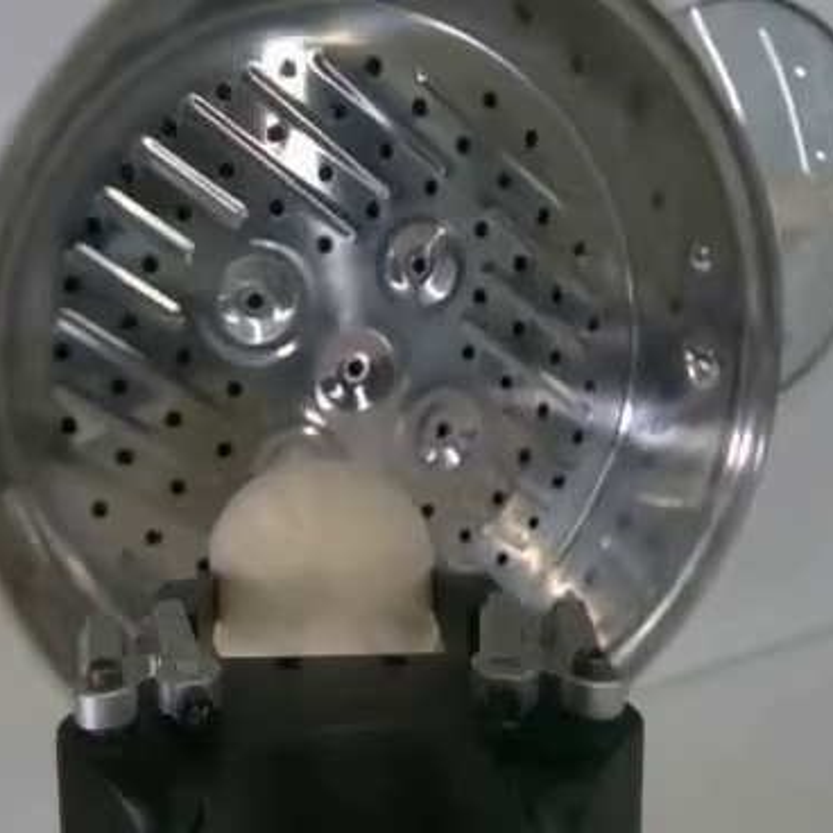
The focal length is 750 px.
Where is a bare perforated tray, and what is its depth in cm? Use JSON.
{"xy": [372, 318], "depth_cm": 31.5}
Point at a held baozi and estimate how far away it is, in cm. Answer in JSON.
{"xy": [315, 555], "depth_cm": 23.5}
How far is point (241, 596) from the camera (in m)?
0.237
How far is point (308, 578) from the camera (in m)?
0.234
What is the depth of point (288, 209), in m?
0.298
